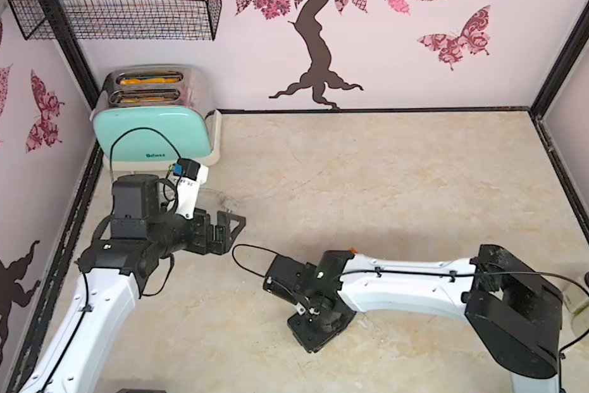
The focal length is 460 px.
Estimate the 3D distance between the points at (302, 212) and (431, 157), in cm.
35.6
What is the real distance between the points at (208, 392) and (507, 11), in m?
1.020
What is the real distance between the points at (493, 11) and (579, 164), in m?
0.432
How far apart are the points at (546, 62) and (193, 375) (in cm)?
110.2
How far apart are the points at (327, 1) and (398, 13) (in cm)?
16.9
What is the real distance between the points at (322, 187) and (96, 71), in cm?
65.0
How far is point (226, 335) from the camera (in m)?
0.868
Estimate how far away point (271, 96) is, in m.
1.243
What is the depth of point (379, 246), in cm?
99.6
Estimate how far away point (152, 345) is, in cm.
85.8
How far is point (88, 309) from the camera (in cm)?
50.1
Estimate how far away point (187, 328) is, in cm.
87.9
